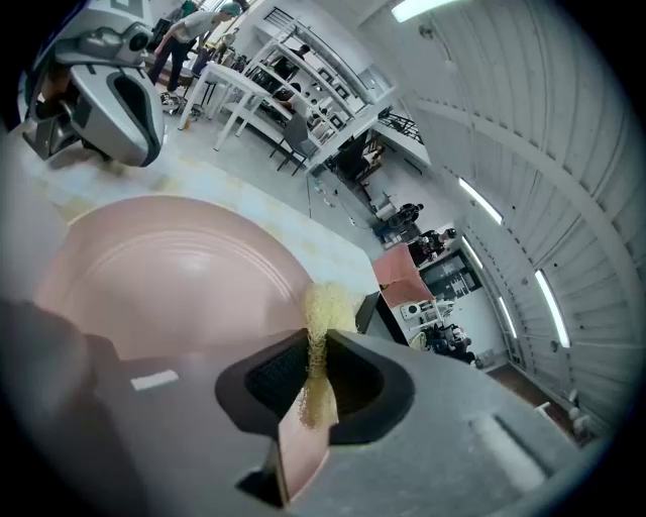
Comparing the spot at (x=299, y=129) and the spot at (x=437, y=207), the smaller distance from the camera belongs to the spot at (x=299, y=129).
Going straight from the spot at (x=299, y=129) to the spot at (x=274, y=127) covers 125 cm.
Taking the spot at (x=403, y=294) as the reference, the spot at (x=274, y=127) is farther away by 99 cm.
